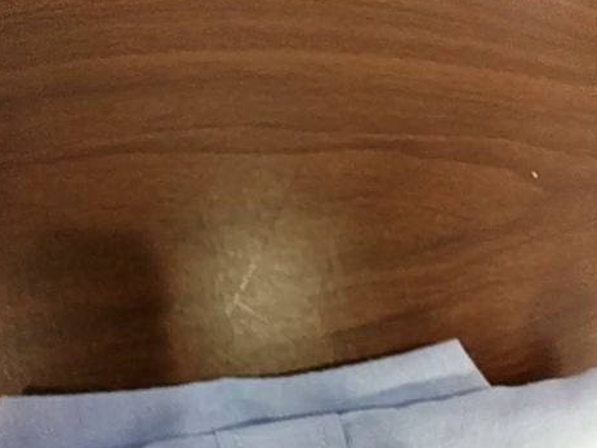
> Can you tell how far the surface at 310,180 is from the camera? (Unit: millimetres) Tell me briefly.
Somewhere near 117 millimeters.
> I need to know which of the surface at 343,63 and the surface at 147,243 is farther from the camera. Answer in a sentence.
That would be the surface at 343,63.
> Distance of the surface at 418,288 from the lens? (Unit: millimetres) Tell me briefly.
About 119 millimeters from the camera.
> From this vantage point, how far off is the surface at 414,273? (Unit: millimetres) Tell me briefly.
Estimated at 120 millimeters.
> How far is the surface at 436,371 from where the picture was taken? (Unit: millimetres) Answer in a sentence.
It's roughly 109 millimeters from the lens.
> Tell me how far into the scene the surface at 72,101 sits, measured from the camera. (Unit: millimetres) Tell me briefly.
Roughly 104 millimeters from the viewpoint.
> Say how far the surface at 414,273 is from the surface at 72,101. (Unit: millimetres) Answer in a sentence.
It comes to 106 millimeters.
